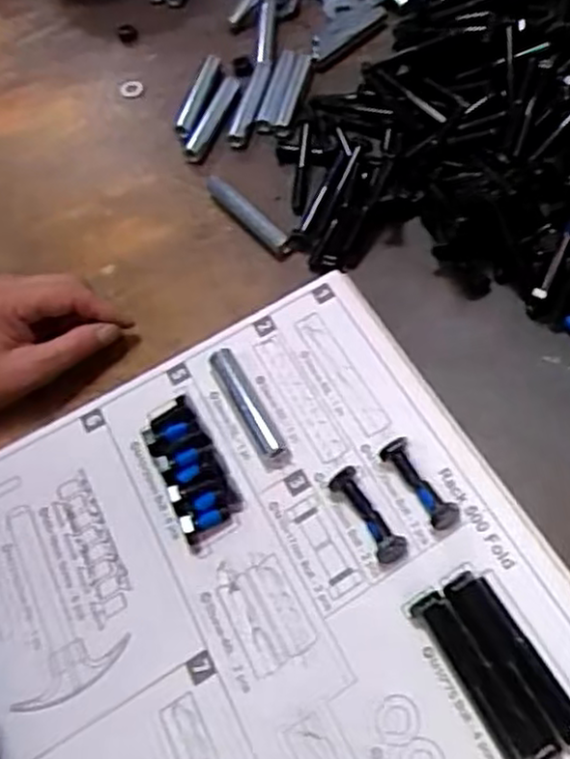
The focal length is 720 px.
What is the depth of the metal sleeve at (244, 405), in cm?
41.7
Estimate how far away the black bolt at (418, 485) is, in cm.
38.4
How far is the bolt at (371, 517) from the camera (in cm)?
38.1
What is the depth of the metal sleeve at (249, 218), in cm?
53.5
